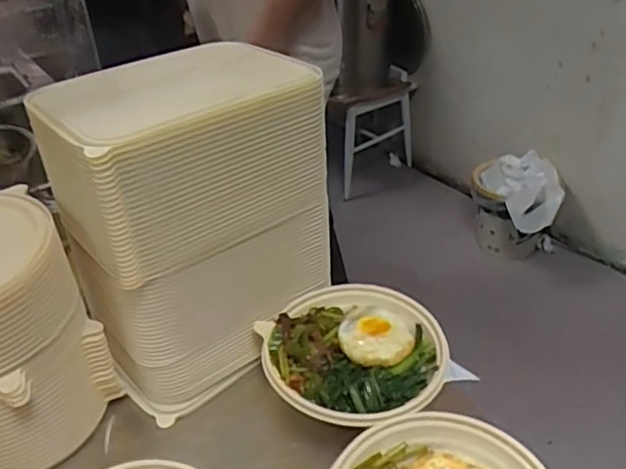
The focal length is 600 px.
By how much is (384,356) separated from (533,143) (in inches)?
59.93

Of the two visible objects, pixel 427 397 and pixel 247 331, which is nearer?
pixel 427 397

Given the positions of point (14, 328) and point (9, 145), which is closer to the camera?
point (14, 328)

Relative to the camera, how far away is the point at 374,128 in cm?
210.6

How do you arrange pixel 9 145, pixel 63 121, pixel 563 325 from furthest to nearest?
pixel 563 325, pixel 9 145, pixel 63 121

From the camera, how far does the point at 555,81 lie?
1.78 metres

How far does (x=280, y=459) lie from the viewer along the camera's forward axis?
56.2 centimetres

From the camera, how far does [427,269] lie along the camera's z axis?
235.6 cm

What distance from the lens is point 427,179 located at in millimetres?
2161

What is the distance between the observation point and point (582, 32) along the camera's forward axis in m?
1.71

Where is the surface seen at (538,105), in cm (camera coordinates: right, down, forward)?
(68.8, -39.5, 186.7)

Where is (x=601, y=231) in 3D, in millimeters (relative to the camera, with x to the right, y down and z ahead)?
(852, -9, 1811)

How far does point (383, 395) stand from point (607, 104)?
1.43 meters

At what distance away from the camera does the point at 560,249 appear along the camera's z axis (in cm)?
186.9

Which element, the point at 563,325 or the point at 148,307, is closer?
the point at 148,307

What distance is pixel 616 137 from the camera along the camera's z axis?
1.69 metres

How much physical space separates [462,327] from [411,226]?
1.811 ft

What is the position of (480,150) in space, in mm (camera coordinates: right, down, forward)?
(570, -287, 2069)

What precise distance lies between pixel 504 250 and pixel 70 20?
4.756 feet

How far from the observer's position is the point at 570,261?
6.049 ft

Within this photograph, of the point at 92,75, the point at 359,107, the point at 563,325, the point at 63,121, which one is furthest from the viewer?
the point at 359,107

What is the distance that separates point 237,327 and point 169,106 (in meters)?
0.25

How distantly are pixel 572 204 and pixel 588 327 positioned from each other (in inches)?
17.30
